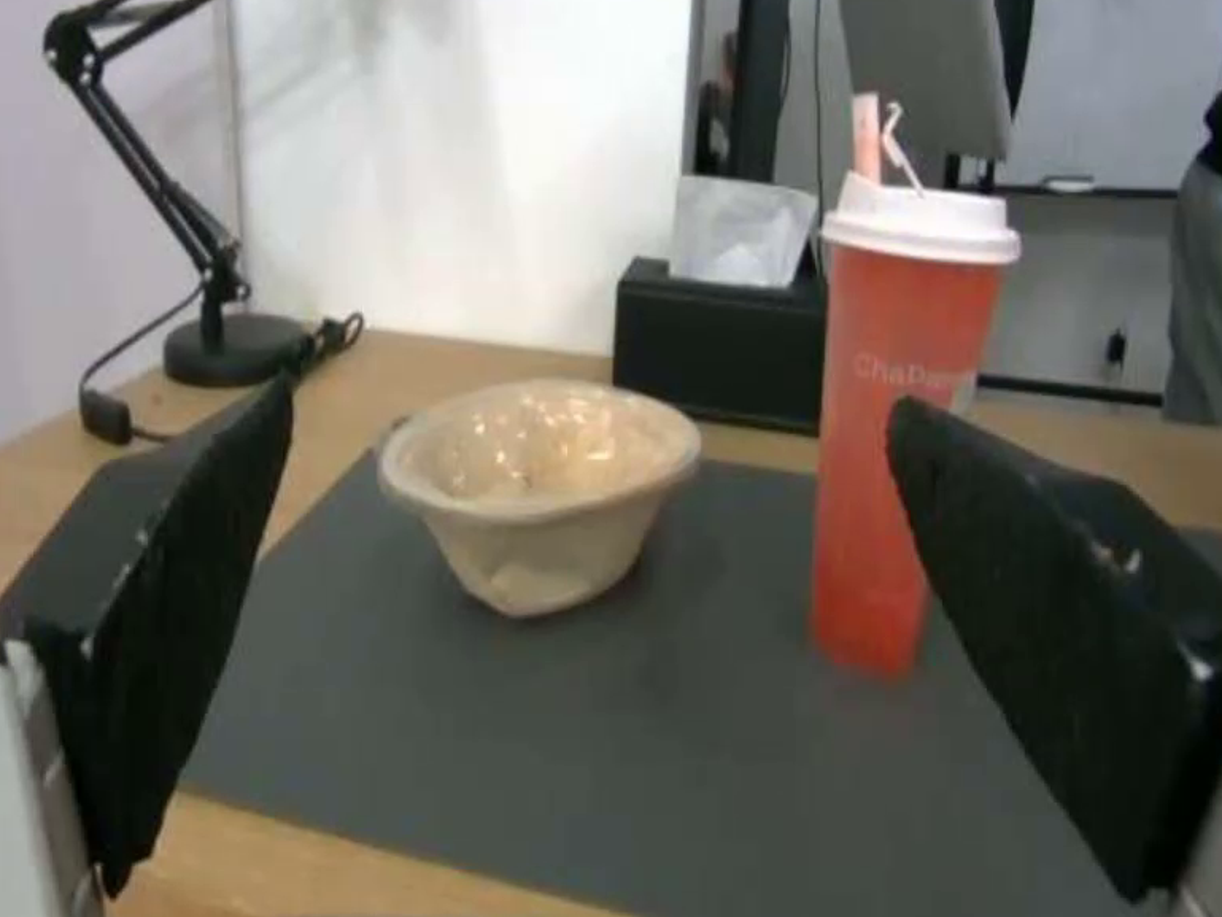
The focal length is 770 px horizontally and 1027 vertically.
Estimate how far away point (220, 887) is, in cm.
28.6
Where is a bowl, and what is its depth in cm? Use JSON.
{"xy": [531, 530], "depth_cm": 39.4}
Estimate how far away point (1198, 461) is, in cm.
66.3
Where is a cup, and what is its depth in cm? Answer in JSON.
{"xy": [919, 256], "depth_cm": 34.1}
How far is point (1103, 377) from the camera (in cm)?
262.9
